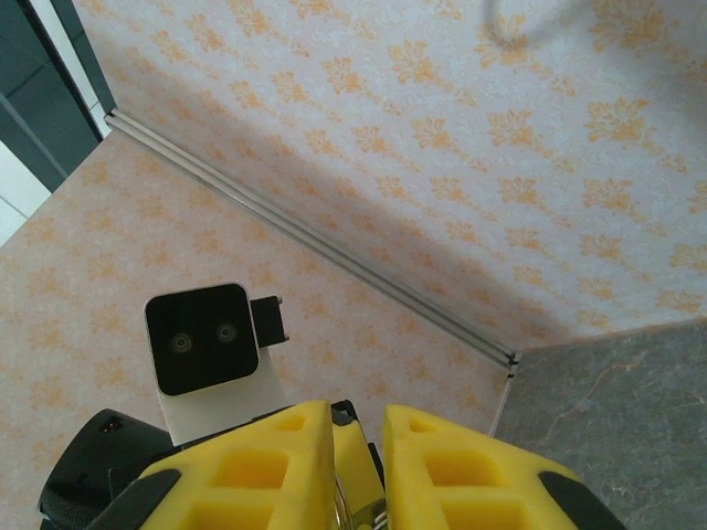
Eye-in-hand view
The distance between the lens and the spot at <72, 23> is 2180 mm.
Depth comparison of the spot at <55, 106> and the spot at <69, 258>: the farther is the spot at <55, 106>.
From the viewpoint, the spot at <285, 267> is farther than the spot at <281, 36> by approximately 384 mm.
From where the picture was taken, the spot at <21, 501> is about 658 mm away.
